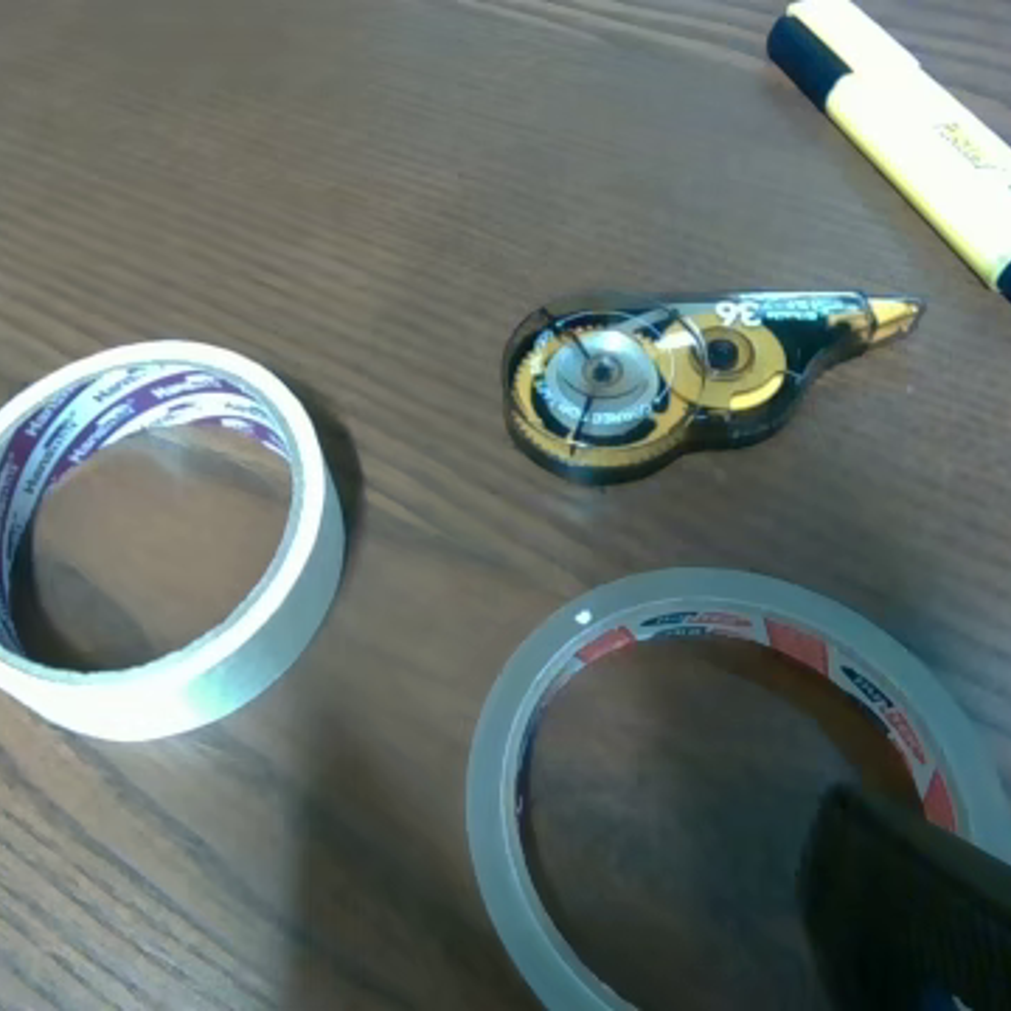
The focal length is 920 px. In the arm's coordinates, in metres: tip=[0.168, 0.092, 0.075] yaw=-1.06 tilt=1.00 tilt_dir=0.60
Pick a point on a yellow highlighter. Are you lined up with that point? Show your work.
Yellow highlighter: at (1006, 220)
Going straight down, the gripper lands at: (433, 928)
Offset right in the image ≈ 0.143 m
Offset up in the image ≈ 0.151 m
Image right, in the arm's axes = (cos(yaw), sin(yaw)) = (cos(-1.06), sin(-1.06)) = (0.489, -0.872)
Image up, in the arm's axes = (-sin(yaw), cos(yaw)) = (0.872, 0.489)
Move = offset right × image right + offset up × image up = 0.143 × (0.489, -0.872) + 0.151 × (0.872, 0.489) = (0.202, -0.051) m
New position = tip + move = (0.168, 0.092) + (0.202, -0.051) = (0.370, 0.041) m
Distance to move = √(0.202² + (-0.051)²) = 0.208 m
Lined up (within 0.02 m)? 0.208 ≥ 0.02, so no
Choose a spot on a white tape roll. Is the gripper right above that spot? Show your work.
White tape roll: at (158, 383)
Going straight down, the gripper lands at: (433, 928)
Offset right in the image ≈ -0.065 m
Offset up in the image ≈ 0.122 m
Image right, in the arm's axes = (cos(yaw), sin(yaw)) = (cos(-1.06), sin(-1.06)) = (0.489, -0.872)
Image up, in the arm's axes = (-sin(yaw), cos(yaw)) = (0.872, 0.489)
Move = offset right × image right + offset up × image up = -0.065 × (0.489, -0.872) + 0.122 × (0.872, 0.489) = (0.075, 0.116) m
New position = tip + move = (0.168, 0.092) + (0.075, 0.116) = (0.243, 0.208) m
Distance to move = √(0.075² + 0.116²) = 0.138 m
Lined up (within 0.02 m)? 0.138 ≥ 0.02, so no
